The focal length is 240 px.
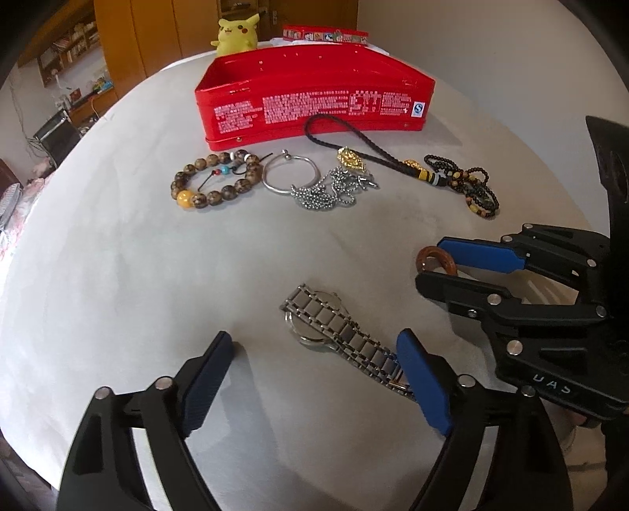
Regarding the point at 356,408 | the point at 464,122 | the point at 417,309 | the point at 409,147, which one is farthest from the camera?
the point at 464,122

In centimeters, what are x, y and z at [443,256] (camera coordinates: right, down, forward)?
(8.1, -0.7, 13.6)

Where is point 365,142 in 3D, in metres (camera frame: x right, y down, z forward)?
(0.049, -0.120, 0.208)

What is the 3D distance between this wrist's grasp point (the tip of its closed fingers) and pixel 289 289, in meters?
0.03

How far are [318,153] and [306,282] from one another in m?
0.13

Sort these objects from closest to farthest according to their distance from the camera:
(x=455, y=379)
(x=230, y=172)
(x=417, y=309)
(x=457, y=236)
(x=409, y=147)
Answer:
(x=455, y=379) < (x=417, y=309) < (x=457, y=236) < (x=230, y=172) < (x=409, y=147)

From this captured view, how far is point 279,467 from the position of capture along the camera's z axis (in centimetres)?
8.4

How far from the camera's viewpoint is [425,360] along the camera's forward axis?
8.2cm

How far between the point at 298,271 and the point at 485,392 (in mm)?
111

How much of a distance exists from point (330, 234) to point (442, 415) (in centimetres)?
11.8

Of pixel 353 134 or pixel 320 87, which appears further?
pixel 353 134

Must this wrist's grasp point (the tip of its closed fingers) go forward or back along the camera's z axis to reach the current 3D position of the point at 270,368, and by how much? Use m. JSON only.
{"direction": "back", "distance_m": 0.021}

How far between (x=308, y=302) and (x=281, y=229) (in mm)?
55

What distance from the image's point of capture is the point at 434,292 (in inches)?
4.76

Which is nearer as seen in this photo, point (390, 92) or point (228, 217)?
point (228, 217)

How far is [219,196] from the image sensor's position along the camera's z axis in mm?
159

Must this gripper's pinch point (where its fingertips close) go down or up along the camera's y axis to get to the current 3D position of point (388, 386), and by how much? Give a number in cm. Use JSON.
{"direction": "down", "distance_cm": 2.3}

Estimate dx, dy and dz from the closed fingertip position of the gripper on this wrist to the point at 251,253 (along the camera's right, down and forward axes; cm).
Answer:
(-3.7, -4.3, 1.1)

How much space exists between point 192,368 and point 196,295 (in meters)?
0.06

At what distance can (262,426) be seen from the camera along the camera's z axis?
95 mm

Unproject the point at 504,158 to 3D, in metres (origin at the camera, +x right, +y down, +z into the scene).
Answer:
(0.260, -0.149, 0.227)

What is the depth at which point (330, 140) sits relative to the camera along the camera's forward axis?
0.21 meters

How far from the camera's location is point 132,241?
0.15m

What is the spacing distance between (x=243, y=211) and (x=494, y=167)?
0.921 ft

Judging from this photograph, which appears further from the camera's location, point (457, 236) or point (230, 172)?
point (230, 172)

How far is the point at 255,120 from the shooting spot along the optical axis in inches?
7.35

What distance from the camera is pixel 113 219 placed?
15.9cm
